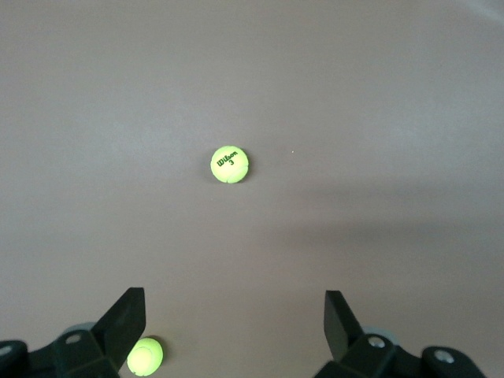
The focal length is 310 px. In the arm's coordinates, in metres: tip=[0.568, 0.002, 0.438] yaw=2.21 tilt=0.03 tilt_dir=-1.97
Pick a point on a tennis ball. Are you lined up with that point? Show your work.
Tennis ball: at (230, 161)
Going straight down, the gripper lands at: (253, 210)
Error right in the image ≈ -0.037 m
Error up in the image ≈ 0.094 m
Image right, in the arm's axes = (cos(yaw), sin(yaw)) = (cos(2.21), sin(2.21)) = (-0.597, 0.803)
Image up, in the arm's axes = (-sin(yaw), cos(yaw)) = (-0.803, -0.597)
Move = error right * image right + error up * image up = -0.037 * (-0.597, 0.803) + 0.094 * (-0.803, -0.597) = (-0.053, -0.086) m
New position = tip + move = (0.568, 0.002) + (-0.053, -0.086) = (0.515, -0.084) m
Length of the move = sqrt((-0.053)^2 + (-0.086)^2) = 0.101 m
Lined up (within 0.02 m)? 0.101 >= 0.02, so no
